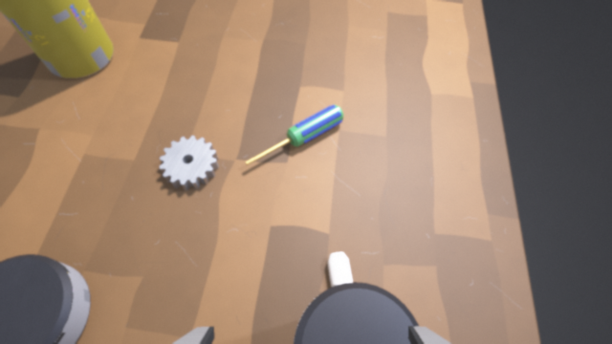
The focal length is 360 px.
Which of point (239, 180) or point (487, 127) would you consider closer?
point (239, 180)

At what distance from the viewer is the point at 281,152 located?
36.5 centimetres

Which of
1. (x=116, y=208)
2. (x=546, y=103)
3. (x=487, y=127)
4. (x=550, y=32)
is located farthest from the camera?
(x=550, y=32)

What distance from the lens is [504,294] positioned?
0.305 metres

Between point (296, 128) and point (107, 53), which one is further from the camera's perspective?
point (107, 53)

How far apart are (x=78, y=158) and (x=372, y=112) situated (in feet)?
1.005

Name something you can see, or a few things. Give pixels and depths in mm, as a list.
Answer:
- plug [338,268]: 298 mm
- gear [187,154]: 345 mm
- can [41,301]: 259 mm
- screwdriver [308,129]: 355 mm

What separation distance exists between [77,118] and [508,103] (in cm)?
168.1

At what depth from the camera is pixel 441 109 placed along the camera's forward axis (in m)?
0.398

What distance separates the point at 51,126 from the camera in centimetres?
37.2

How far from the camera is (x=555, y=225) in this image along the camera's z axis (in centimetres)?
131.9

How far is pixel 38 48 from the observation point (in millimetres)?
361

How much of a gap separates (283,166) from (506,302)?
0.758ft

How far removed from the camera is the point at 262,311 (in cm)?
29.3

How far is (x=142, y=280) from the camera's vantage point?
0.989ft

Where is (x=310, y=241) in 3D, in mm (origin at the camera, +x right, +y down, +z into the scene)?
(4, 63, 322)

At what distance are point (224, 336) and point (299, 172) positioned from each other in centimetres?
16.0

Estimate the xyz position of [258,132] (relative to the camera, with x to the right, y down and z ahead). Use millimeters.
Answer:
(-50, -42, 376)
